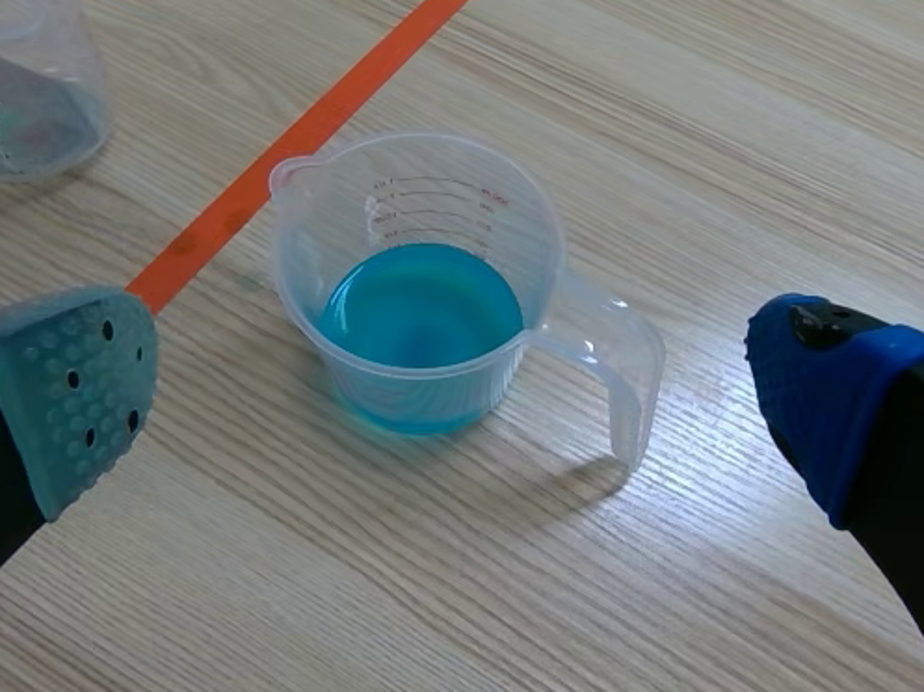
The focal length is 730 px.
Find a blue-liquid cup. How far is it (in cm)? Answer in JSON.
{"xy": [391, 190], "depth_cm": 26.5}
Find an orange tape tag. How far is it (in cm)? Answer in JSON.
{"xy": [164, 278], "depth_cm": 31.5}
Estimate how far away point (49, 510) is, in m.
0.091
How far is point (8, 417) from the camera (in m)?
0.082
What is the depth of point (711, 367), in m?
0.322
